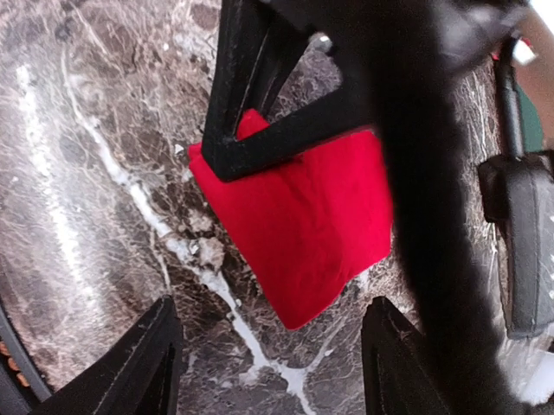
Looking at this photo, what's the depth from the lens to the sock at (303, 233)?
4.4 inches
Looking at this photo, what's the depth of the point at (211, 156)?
4.1 inches
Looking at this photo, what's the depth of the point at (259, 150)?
3.5 inches
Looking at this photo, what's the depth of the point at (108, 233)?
4.2 inches
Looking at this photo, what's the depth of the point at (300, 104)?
5.4 inches
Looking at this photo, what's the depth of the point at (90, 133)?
4.0 inches
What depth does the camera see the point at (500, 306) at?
9.3 inches
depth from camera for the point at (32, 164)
3.6 inches
